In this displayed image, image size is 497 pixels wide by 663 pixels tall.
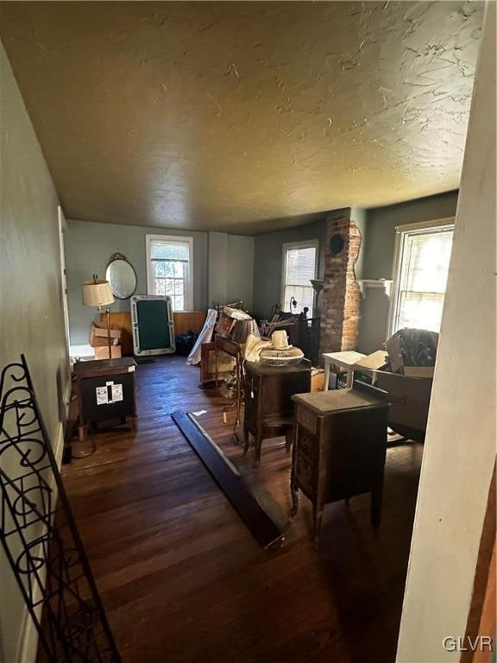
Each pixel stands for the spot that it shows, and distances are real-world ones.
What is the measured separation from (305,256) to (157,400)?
132 inches

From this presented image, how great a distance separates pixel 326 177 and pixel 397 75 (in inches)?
58.4

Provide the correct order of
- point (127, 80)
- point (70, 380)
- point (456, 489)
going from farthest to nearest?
point (70, 380) > point (127, 80) > point (456, 489)

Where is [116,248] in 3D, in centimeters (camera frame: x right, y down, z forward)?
(-247, -155, 592)

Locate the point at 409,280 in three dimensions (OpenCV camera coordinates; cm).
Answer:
(194, -62, 381)

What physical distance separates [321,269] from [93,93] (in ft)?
12.9

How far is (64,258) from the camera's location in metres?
5.20

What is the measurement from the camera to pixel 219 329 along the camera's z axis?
13.8 feet

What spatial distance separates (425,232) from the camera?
357 cm

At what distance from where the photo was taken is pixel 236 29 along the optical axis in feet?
3.94

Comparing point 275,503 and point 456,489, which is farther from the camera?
point 275,503

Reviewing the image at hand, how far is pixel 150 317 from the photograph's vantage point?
6.12m

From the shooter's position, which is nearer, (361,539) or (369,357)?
(361,539)

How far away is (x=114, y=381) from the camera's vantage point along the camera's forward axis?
2975 millimetres

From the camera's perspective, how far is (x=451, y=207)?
3299 millimetres

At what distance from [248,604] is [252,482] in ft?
2.91

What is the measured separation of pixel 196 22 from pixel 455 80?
121cm

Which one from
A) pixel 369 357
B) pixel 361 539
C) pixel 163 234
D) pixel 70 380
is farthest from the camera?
pixel 163 234

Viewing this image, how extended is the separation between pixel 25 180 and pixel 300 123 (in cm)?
160

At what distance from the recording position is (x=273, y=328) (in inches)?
196

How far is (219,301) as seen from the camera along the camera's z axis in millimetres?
6770

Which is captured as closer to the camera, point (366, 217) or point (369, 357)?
point (369, 357)

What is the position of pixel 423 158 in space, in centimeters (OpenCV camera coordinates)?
(134, -132, 243)
